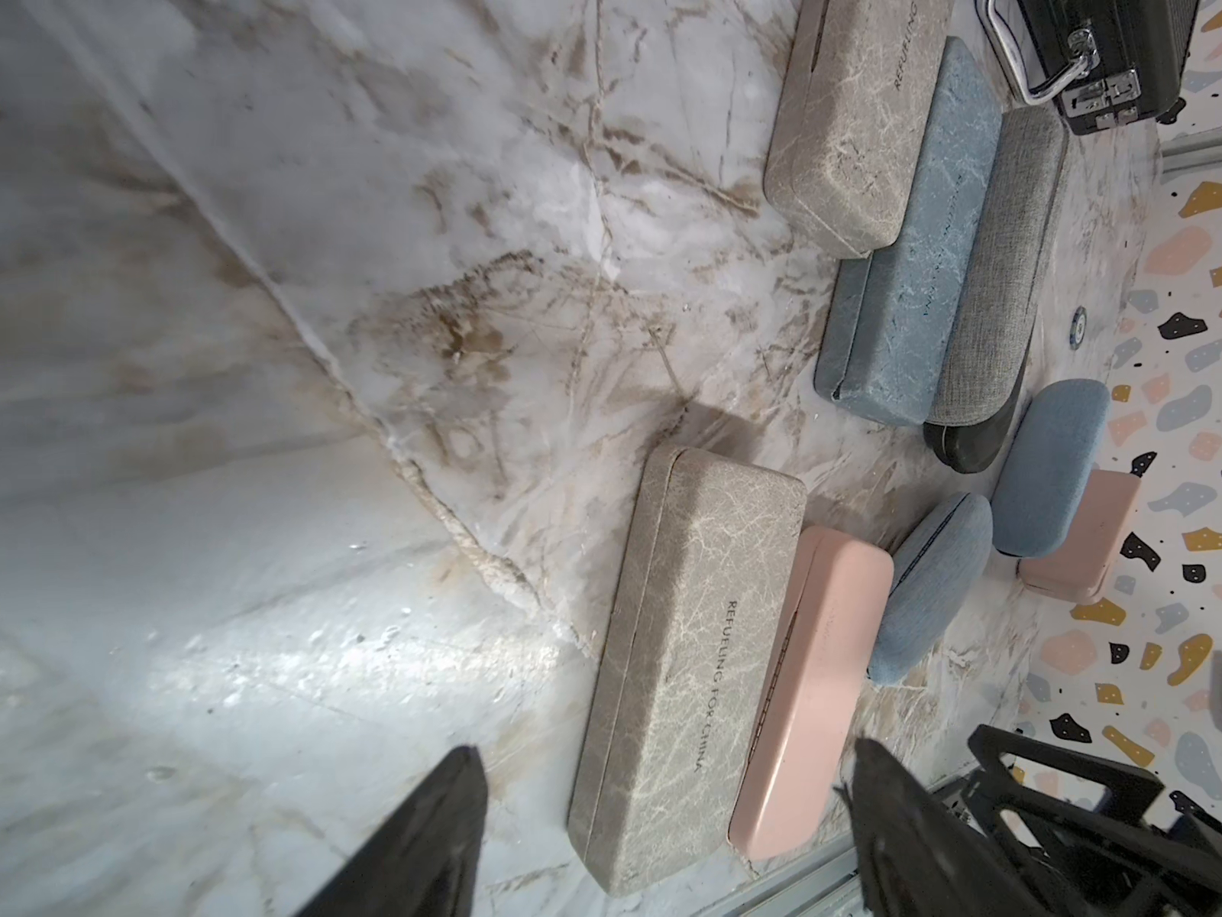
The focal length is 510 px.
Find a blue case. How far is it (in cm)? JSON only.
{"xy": [899, 291], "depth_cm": 23.7}
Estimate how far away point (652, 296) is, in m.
0.19
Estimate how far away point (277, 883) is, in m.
0.15
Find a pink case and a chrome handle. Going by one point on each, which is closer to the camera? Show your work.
Pink case: at (842, 568), depth ≈ 25.5 cm
Chrome handle: at (1082, 40), depth ≈ 32.8 cm
Depths: 25.5 < 32.8
Closer: pink case
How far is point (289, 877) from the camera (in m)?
0.15
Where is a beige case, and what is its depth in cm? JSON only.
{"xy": [715, 520], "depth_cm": 18.6}
